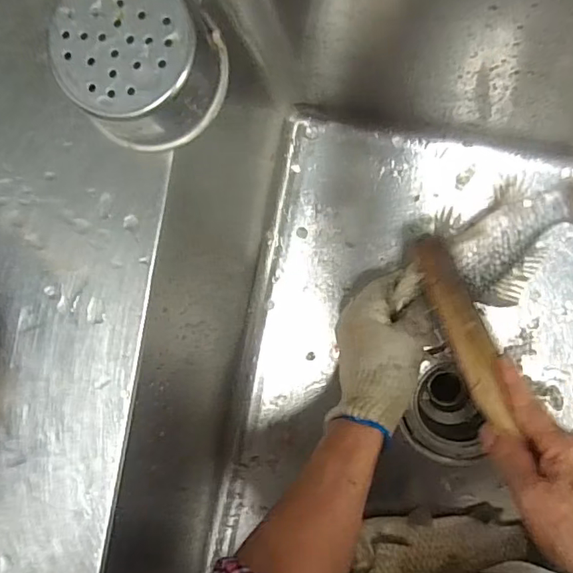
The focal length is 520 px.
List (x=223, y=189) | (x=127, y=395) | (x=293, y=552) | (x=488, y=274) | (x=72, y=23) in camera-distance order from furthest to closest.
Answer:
(x=488, y=274) → (x=223, y=189) → (x=293, y=552) → (x=127, y=395) → (x=72, y=23)

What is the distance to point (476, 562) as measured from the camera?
49.6 cm

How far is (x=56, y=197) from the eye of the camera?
0.261m

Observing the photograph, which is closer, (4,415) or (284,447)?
(4,415)

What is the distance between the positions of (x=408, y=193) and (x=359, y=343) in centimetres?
16.6

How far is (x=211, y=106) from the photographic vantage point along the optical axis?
245 millimetres

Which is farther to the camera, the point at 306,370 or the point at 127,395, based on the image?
the point at 306,370

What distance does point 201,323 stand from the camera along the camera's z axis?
377 millimetres

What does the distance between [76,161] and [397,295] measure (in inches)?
12.00

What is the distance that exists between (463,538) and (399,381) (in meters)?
0.206

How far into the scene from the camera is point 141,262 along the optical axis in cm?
25.5

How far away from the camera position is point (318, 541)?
332 millimetres

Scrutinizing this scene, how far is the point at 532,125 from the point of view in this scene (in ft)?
1.581

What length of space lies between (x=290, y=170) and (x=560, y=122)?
253mm

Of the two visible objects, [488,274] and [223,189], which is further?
[488,274]

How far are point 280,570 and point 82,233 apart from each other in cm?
23.0

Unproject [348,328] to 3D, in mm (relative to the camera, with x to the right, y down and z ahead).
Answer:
(53, 36, 446)

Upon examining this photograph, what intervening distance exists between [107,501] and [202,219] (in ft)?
0.553

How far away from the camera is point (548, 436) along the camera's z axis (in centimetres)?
34.0

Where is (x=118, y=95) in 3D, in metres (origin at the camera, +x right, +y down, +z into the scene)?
(-0.069, -0.079, 0.216)

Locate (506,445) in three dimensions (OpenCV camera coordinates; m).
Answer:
(0.149, 0.108, 0.351)

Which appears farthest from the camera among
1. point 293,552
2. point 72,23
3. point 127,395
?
point 293,552

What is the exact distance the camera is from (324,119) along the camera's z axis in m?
0.504
